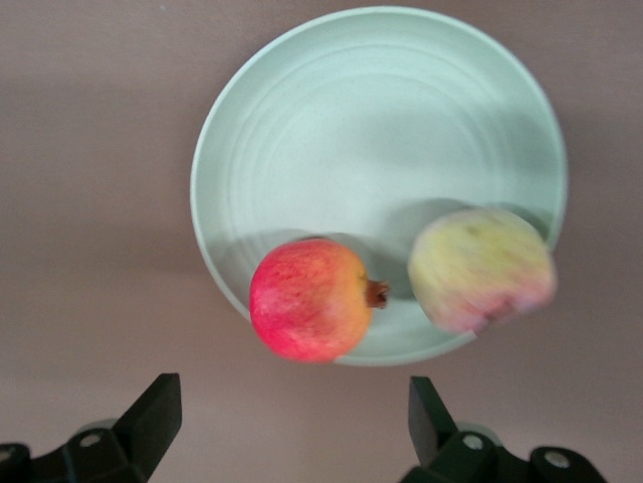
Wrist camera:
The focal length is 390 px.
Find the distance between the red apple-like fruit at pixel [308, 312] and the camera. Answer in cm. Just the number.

22.0

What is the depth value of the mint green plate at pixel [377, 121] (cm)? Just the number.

23.5

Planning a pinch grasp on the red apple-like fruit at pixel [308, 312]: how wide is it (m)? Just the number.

0.077

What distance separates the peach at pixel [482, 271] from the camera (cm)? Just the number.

20.5

